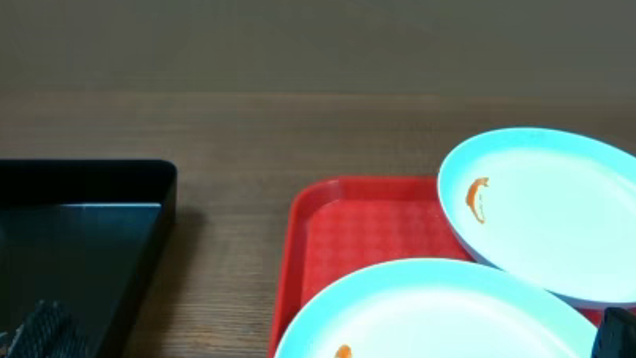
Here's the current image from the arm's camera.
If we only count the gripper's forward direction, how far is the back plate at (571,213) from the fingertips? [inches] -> 10.3 in
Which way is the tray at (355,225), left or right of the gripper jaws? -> Right
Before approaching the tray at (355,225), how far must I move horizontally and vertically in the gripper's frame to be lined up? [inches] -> Right: 0.5 in, down: 5.8 in
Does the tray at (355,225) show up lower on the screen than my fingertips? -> No
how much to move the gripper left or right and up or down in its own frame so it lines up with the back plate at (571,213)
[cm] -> Right: 17.8 cm, down: 14.0 cm
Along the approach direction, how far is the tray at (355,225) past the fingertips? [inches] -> 10.1 in
